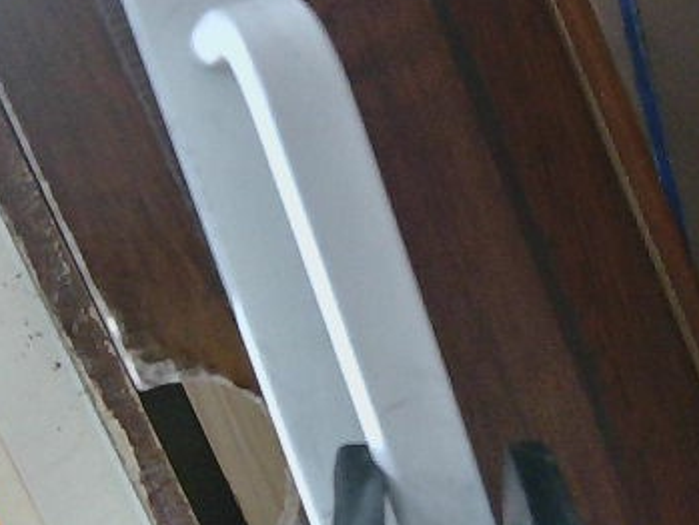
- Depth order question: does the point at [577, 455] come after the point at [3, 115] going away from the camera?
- yes
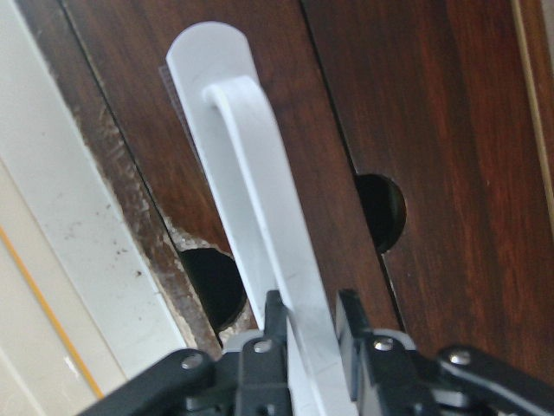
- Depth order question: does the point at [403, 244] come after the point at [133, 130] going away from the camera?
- yes
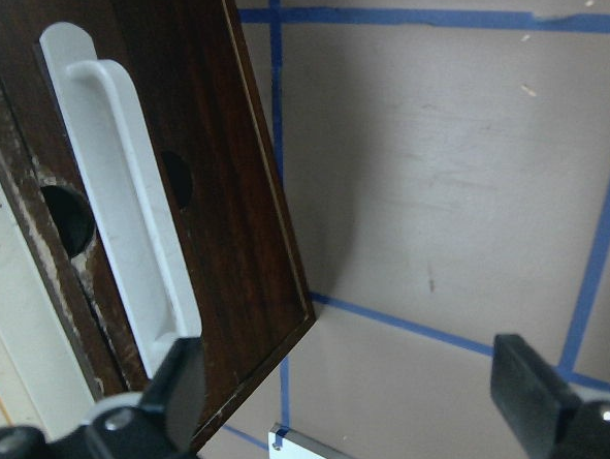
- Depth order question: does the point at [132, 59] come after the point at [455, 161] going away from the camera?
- no
